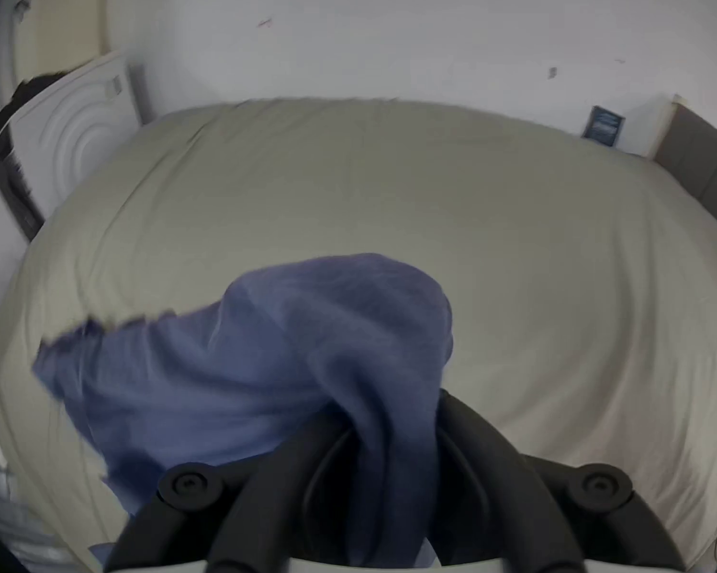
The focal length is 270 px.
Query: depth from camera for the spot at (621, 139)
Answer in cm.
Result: 62.3 centimetres
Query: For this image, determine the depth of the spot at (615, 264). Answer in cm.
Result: 29.7 centimetres
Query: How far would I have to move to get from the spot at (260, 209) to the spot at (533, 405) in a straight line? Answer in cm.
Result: 42.7 centimetres
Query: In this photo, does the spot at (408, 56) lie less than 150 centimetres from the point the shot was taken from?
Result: yes
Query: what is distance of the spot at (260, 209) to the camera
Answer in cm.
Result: 38.8 centimetres
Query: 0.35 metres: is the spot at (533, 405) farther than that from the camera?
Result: no
